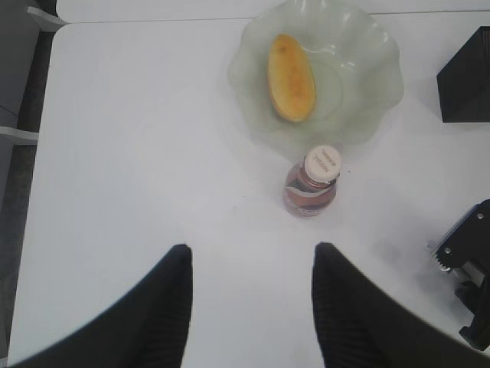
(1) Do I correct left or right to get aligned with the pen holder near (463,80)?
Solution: Right
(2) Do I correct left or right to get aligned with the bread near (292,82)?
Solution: Right
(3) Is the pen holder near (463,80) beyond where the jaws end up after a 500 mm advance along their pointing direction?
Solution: No
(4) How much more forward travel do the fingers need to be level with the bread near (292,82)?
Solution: 372 mm
